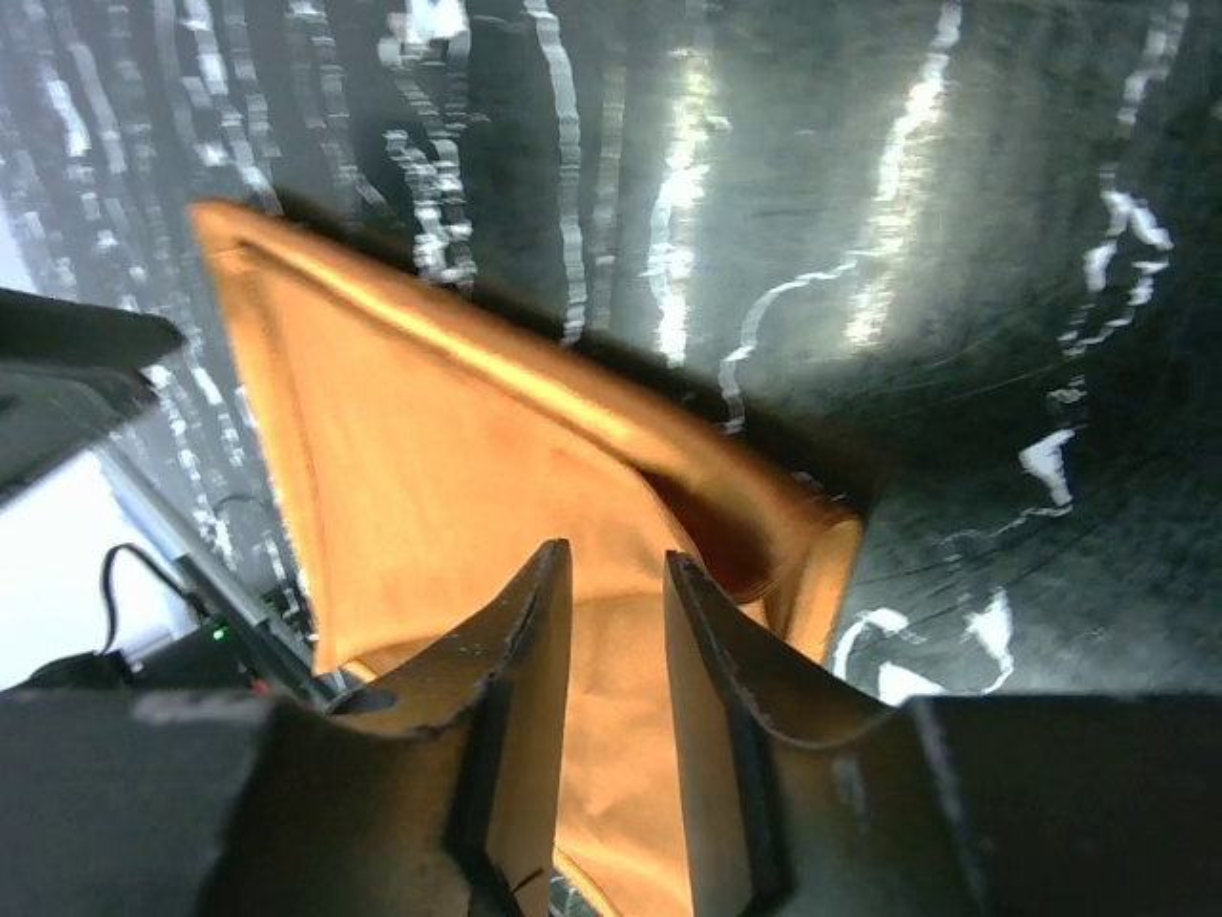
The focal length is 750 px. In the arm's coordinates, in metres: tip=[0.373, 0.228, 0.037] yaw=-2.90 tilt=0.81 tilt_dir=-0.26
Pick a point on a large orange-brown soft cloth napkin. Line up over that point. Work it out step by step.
Large orange-brown soft cloth napkin: pixel (440, 440)
Going straight down, the gripper lands at: (668, 525)
Offset right in the image ≈ -0.093 m
Offset up in the image ≈ -0.013 m, ignoring height (the point only appears above the landing spot because of the viewpoint)
Image right, in the arm's axes = (cos(yaw), sin(yaw)) = (cos(-2.90), sin(-2.90)) = (-0.971, -0.239)
Image up, in the arm's axes = (-sin(yaw), cos(yaw)) = (0.239, -0.971)
Move = offset right * image right + offset up * image up = -0.093 * (-0.971, -0.239) + (-0.013) * (0.239, -0.971) = (0.087, 0.035) m
Goal = tip + move = (0.373, 0.228) + (0.087, 0.035) = (0.460, 0.263) m
Length of the move = sqrt(0.087^2 + 0.035^2) = 0.094 m
Already lined up (within 0.02 m)? 0.094 >= 0.02, so no
